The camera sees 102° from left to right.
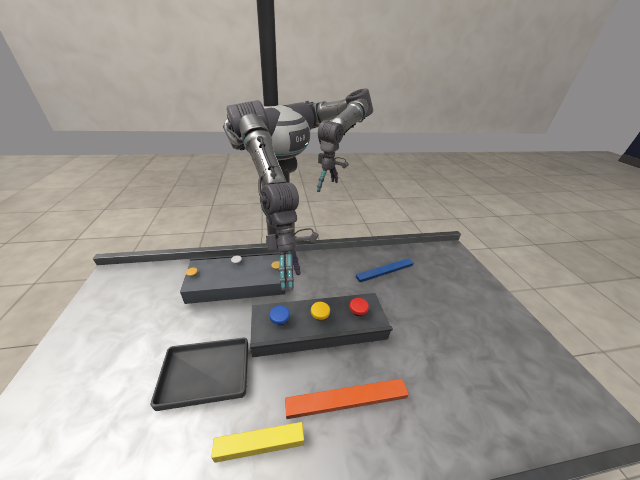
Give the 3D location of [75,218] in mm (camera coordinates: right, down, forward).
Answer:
(-2249, -198, 2403)

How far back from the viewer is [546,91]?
5.530 meters

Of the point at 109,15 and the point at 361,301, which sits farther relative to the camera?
the point at 109,15

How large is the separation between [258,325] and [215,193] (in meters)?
2.616

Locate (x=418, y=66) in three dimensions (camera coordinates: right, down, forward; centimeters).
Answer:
(182.2, -321.0, 483.4)

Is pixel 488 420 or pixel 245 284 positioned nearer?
pixel 488 420

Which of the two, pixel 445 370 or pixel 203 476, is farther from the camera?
pixel 445 370

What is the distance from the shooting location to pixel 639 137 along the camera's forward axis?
437.4 cm

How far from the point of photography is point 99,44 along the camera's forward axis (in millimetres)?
3925

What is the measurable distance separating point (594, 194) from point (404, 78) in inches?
137.57

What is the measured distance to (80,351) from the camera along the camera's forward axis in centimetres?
61.2

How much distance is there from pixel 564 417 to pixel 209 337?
0.809m

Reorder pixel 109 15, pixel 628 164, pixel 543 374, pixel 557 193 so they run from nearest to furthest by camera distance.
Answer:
pixel 543 374 → pixel 557 193 → pixel 109 15 → pixel 628 164

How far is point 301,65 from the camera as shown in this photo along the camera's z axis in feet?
14.816

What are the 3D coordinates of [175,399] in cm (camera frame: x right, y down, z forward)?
(-29.6, 32.7, 53.6)

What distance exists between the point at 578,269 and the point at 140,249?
3.593m

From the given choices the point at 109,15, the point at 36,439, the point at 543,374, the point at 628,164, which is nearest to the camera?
the point at 36,439

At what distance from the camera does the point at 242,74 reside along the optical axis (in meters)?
4.448

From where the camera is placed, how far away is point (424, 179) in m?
3.549

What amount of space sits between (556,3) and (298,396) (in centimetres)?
739.6

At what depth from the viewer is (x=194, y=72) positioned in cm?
432.0

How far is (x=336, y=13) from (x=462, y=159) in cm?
310.6

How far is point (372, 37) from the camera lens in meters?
4.452
